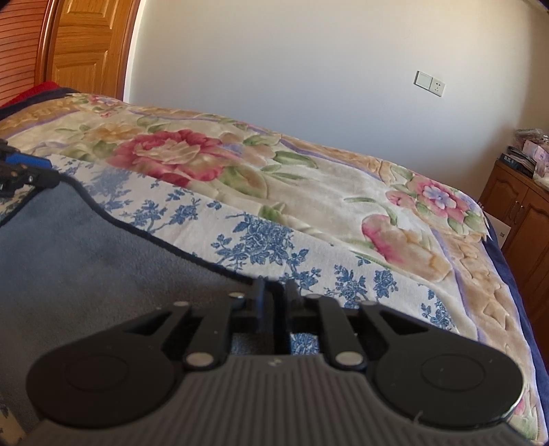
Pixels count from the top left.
1. Of the point at (x=484, y=181) and the point at (x=375, y=269), which is a longer way from the camera?
the point at (x=484, y=181)
2. distance from the point at (x=406, y=257) to the point at (x=410, y=119)?
113.3 centimeters
3. What's the length of the vector from the point at (x=375, y=269) to the point at (x=441, y=48)?
138.5 centimeters
4. The point at (x=334, y=58): less than 150 centimeters from camera?
yes
